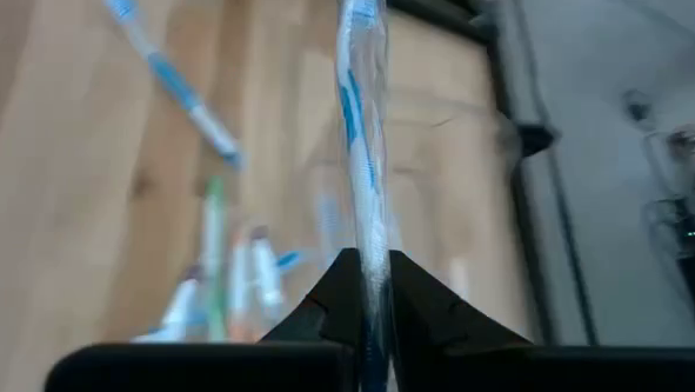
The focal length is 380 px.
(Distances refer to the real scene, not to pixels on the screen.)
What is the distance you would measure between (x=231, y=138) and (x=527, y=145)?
0.373 m

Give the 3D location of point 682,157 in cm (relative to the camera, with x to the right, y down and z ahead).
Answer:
(224.2, -25.9, 261.2)

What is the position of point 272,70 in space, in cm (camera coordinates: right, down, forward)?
(-7.3, -12.2, 37.0)

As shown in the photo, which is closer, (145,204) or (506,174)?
(145,204)

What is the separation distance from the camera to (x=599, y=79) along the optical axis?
8.419ft

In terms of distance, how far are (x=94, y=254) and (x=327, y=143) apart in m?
0.213

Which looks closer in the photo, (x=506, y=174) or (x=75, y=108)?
(x=75, y=108)

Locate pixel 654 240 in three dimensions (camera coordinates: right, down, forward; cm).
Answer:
(166.9, 24.4, 211.1)

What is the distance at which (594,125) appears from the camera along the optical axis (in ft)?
7.703

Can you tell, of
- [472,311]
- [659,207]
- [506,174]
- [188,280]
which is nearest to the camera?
[472,311]

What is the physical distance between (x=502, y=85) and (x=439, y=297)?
50.6 cm

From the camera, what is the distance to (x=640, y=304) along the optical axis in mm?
1932

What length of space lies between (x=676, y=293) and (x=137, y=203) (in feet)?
8.596

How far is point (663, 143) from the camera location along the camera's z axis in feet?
8.646

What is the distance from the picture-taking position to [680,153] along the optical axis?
2.631 metres

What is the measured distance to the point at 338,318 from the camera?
0.216 feet

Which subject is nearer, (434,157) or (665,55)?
(434,157)

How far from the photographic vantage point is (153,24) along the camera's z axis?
0.328m

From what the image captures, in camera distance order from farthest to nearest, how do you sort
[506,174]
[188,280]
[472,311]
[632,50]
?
[632,50] → [506,174] → [188,280] → [472,311]

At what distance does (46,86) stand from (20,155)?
0.058m

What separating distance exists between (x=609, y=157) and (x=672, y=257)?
0.626 metres

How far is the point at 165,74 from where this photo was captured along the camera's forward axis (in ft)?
1.044

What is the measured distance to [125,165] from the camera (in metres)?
0.280
